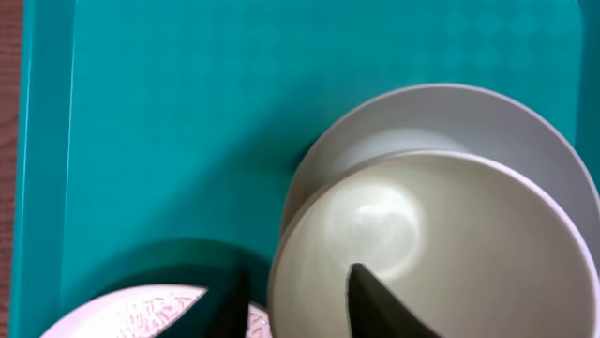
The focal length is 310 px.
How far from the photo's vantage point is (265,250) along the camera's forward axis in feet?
0.539

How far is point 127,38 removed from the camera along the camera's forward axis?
0.551 ft

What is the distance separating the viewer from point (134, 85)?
0.551 ft

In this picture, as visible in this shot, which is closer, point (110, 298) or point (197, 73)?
point (110, 298)

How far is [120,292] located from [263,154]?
0.315 feet

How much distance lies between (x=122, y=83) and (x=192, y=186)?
7.0 centimetres

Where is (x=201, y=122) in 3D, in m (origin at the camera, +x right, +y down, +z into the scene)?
(-0.053, -0.025, 0.166)

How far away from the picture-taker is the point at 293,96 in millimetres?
164

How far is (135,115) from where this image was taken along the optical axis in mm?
168

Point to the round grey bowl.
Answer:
(422, 236)

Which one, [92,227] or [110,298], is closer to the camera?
[110,298]

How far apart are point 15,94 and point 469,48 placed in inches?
10.04

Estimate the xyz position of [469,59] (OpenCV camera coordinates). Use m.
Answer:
(0.091, -0.057, 0.159)

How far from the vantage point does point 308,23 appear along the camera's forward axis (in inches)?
6.44

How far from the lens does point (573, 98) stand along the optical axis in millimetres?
155

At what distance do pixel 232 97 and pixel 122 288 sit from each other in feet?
0.405

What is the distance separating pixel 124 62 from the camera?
0.552 ft
